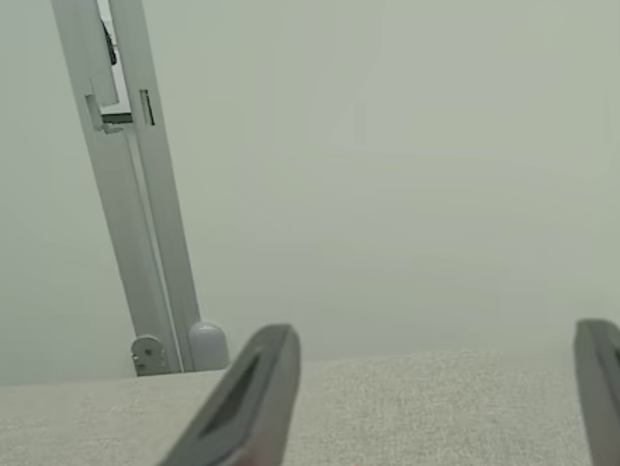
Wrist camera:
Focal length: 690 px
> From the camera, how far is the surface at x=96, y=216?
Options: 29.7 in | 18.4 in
29.7 in
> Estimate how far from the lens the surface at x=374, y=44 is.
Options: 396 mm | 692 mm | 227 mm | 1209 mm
692 mm
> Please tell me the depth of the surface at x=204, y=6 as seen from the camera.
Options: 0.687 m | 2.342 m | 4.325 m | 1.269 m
0.687 m
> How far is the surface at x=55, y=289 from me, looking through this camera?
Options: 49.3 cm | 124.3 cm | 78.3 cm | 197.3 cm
78.3 cm
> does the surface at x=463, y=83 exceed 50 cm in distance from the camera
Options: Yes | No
Yes
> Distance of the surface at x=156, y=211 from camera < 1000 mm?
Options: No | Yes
Yes
